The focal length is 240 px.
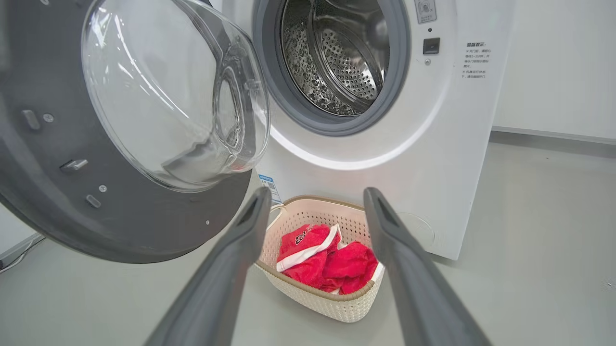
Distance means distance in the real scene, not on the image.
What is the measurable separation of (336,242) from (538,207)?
22.84 inches

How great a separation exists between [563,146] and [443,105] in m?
0.786

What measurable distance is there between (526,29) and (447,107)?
0.547 metres

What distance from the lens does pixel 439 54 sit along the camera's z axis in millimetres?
343

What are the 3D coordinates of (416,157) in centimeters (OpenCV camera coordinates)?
(21.0, -6.5, 44.4)

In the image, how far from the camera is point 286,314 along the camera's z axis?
1.783ft

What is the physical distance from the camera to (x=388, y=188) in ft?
1.711

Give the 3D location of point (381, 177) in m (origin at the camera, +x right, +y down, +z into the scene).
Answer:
(0.168, -0.030, 0.516)

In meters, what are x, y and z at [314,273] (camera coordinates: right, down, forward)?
(0.020, 0.180, 0.513)

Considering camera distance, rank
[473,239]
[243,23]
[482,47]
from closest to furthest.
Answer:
[482,47] < [243,23] < [473,239]

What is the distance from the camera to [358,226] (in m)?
0.604

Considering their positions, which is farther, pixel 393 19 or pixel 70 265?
pixel 70 265

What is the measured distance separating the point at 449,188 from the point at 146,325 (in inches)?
30.34

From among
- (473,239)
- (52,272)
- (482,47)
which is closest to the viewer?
(482,47)

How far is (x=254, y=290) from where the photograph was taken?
61.3cm

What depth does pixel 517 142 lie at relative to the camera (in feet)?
2.798

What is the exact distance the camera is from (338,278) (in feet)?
1.811

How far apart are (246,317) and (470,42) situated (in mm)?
664

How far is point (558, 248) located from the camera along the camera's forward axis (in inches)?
20.46

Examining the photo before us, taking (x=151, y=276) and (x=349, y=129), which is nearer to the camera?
(x=349, y=129)

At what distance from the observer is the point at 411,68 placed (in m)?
0.378

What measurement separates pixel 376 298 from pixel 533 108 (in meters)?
0.769
